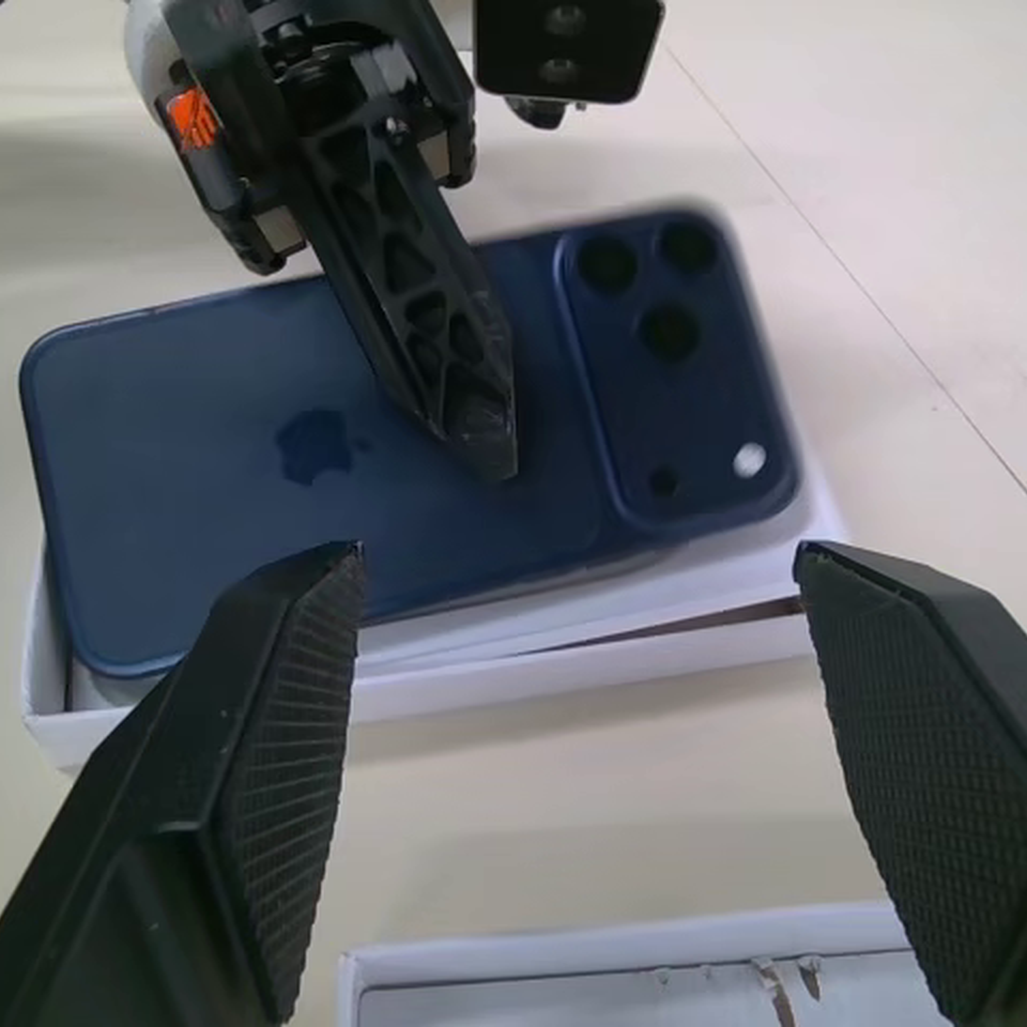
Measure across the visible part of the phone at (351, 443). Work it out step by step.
Actual size ≈ 15.4 cm
Opposite edges: (43, 517), (761, 345)
Size in the image = √((761 - 43)² + (517 - 345)²) = 738 px
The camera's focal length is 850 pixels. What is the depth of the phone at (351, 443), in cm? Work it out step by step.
Depth = focal length × actual size / size in the image = 850 × 15.4 / 738 = 17.7 cm
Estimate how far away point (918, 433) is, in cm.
25.8
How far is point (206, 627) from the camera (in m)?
0.075
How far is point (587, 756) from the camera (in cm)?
18.2
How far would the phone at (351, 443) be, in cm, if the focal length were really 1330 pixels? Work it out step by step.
Depth = focal length × actual size / size in the image = 1330 × 15.4 / 738 = 27.8 cm
